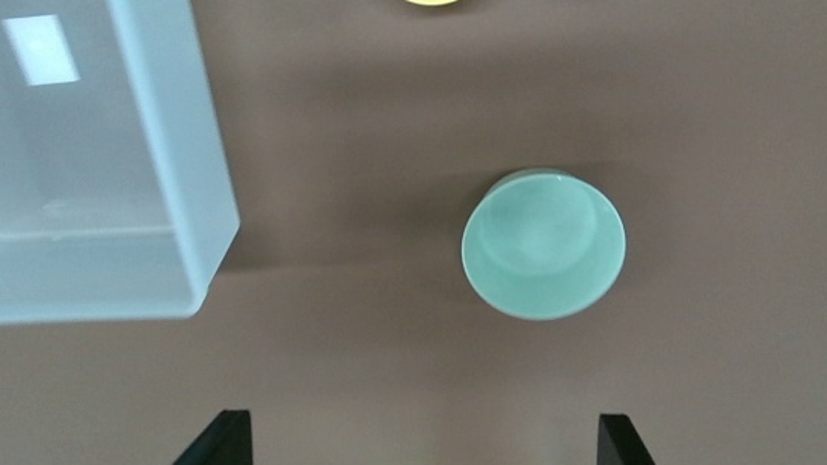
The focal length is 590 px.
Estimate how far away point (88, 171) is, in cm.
44.8
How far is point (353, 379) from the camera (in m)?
0.535
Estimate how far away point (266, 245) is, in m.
0.477
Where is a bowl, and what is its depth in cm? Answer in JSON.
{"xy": [542, 248], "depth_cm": 47.9}
